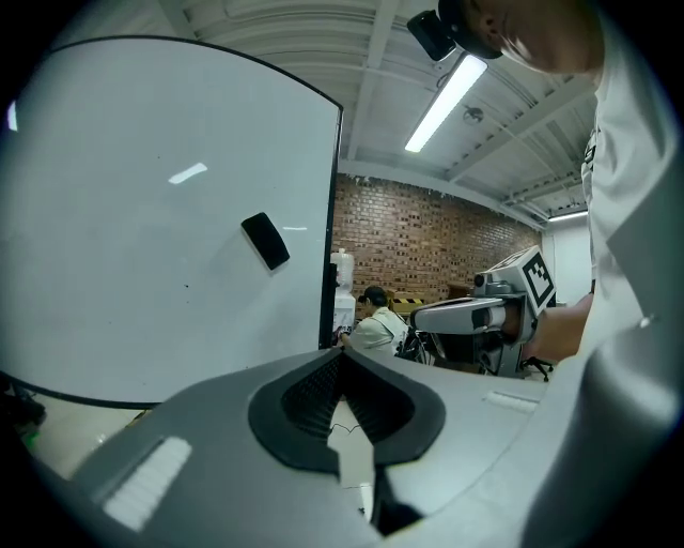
> For this image, is the camera closer to the surface at x=294, y=163 or not, when compared with the eraser near x=265, y=241?
no
> Which is at a greater distance from the camera, the surface at x=204, y=192 or the surface at x=295, y=344?
surface at x=295, y=344
> Give me the direct distance from the eraser near x=265, y=241 to the surface at x=204, y=192. Give it in inches.
6.3
> Give the 3D distance separating the surface at x=294, y=163 and the surface at x=329, y=297. Give it in inches.
14.7
> Could you estimate how far the surface at x=329, y=297 is from the camera? Give it in inches.
17.7
> Depth of the surface at x=476, y=209 minus depth of the surface at x=261, y=293? Give it in inches.
88.3
